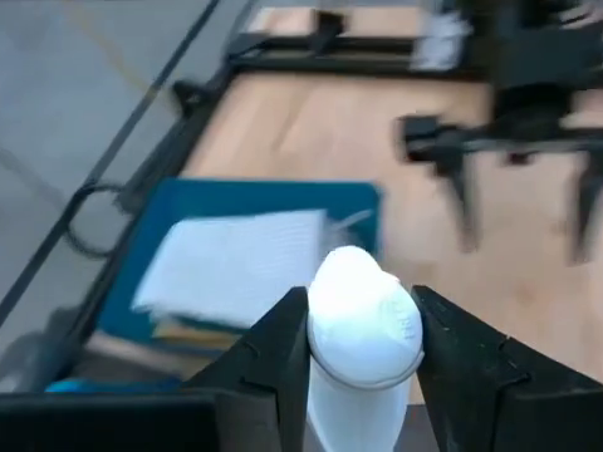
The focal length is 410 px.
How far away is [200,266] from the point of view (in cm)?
37.4

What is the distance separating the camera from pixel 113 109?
6.897ft

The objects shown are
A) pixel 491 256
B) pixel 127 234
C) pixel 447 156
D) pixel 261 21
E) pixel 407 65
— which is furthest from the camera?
pixel 261 21

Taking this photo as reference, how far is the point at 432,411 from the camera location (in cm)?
8.5

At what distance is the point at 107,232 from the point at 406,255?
139.7 centimetres

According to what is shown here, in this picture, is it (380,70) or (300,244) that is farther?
(380,70)

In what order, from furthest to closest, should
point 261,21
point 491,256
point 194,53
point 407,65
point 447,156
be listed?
point 194,53 → point 261,21 → point 407,65 → point 491,256 → point 447,156

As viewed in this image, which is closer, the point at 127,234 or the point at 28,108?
the point at 127,234

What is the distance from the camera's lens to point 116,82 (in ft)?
7.309

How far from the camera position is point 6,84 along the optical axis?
8.026 feet

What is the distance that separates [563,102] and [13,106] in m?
2.782

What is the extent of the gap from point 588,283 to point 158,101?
207.2 centimetres

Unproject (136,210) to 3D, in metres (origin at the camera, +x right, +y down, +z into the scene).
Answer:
(-0.204, -0.019, 0.513)

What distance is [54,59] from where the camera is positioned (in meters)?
2.493

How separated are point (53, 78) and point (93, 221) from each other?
129.9 centimetres

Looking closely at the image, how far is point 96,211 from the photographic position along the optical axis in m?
1.627

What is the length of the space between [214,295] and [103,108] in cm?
210.9

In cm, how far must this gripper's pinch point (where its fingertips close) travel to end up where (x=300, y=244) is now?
25.7

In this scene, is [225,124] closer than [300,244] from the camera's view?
No

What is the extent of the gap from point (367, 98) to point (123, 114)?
182.3cm

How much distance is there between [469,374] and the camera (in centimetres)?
6.8

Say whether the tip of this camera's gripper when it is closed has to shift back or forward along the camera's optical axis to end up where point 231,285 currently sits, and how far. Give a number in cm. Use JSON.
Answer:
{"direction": "forward", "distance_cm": 24.4}

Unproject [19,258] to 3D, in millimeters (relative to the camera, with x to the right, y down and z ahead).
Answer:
(-1155, 132, 1703)

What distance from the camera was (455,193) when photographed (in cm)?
28.5

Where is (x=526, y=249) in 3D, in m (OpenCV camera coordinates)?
(0.229, 0.024, 0.402)

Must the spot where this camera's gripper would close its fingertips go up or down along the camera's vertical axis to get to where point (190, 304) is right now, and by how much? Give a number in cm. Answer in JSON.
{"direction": "down", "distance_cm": 4.6}

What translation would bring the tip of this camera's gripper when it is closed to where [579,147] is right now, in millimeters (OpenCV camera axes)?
(173, -73, 156)
